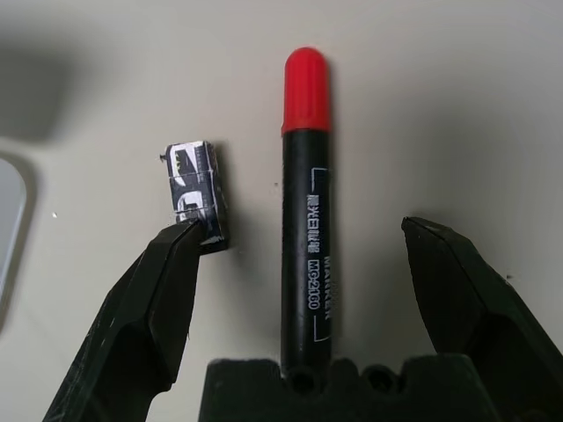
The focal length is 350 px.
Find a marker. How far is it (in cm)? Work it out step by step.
Pixel: (305, 129)
Edge pixels: (282, 211), (329, 211)
Size in pixels = 329 - 282 = 47 px
True size ≈ 1.7 cm
Depth = focal length · true size / size in pixels = 350 · 1.7 / 47 = 12.7 cm
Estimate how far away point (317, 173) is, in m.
0.122
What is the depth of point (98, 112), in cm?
14.9
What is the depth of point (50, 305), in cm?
14.6
